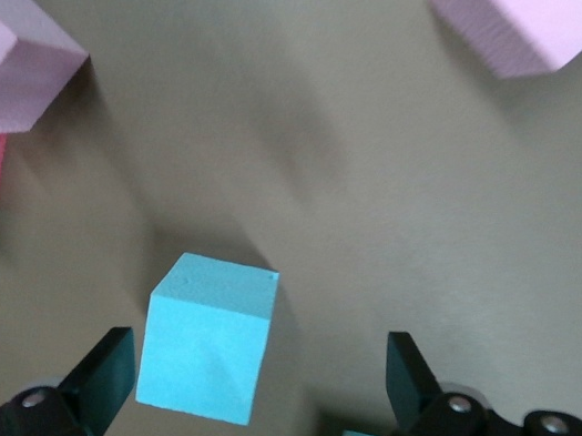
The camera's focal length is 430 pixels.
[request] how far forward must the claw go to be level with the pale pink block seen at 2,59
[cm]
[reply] 3.3 cm
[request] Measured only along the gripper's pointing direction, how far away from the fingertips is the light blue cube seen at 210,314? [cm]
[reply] 4.1 cm
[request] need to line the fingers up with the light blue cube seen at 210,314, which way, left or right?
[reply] left
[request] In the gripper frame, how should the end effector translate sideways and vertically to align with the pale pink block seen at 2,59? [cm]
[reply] left 11.5 cm, up 11.8 cm
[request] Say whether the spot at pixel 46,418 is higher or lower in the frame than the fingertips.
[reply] lower
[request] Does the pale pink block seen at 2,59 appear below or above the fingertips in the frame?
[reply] above
